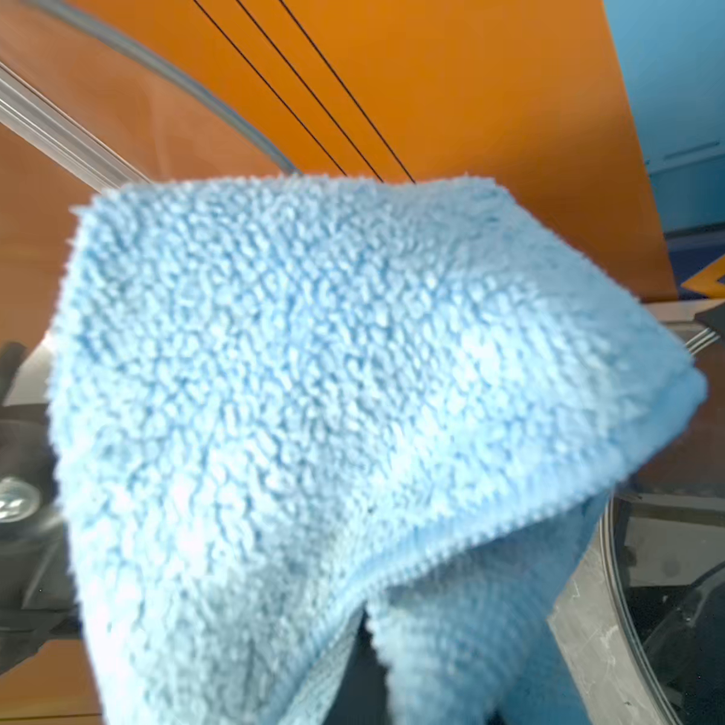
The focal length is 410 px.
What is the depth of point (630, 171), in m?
0.333
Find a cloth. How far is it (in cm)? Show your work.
Position in the image: (348, 376)
Opposite edges: (54, 450), (659, 450)
Size in pixels = 659 - 54 = 605 px
Real size: about 8.3 cm
Distance from the camera = focal length * real size / size in pixels = 410 * 8.3 / 605 = 5.6 cm
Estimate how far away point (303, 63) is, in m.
0.350
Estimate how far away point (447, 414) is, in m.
0.057
